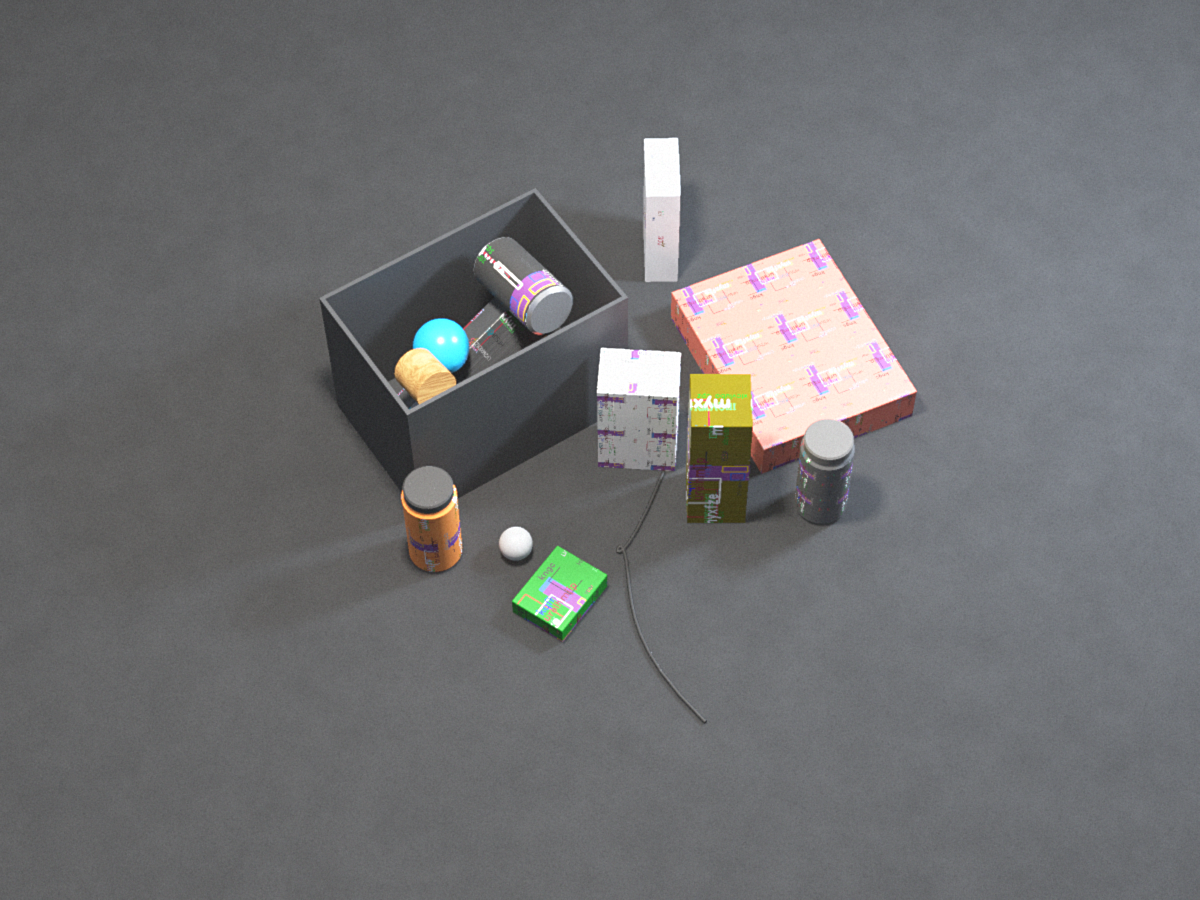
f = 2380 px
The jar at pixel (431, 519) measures 0.06 meters across.
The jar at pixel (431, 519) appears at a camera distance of 2.72 meters.
